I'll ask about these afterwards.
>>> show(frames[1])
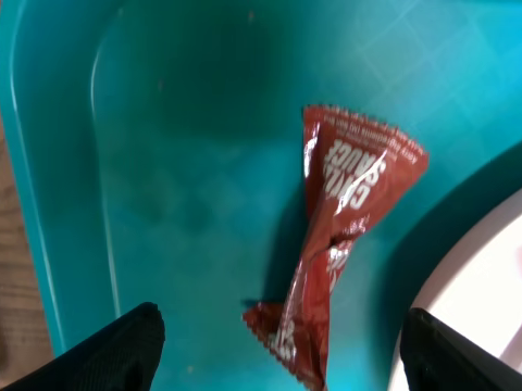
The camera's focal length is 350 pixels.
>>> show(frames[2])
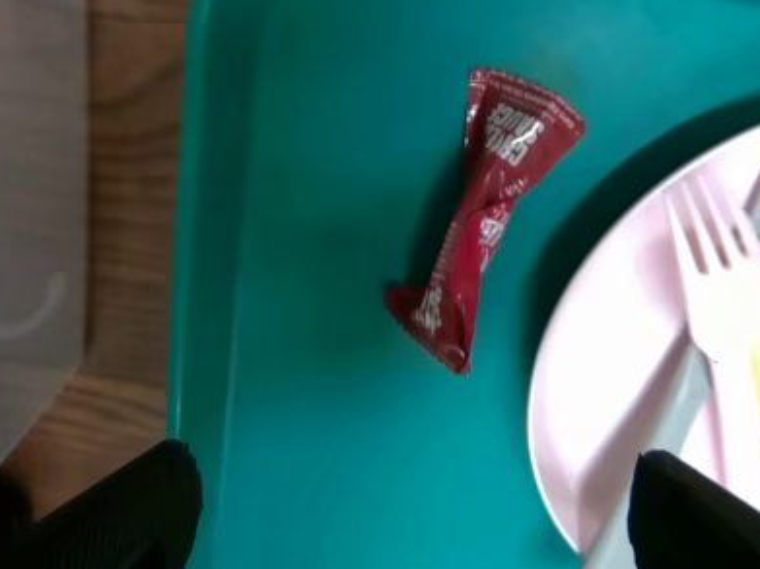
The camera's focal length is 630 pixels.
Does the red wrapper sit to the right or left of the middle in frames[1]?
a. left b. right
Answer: b
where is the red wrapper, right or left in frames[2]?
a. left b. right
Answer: b
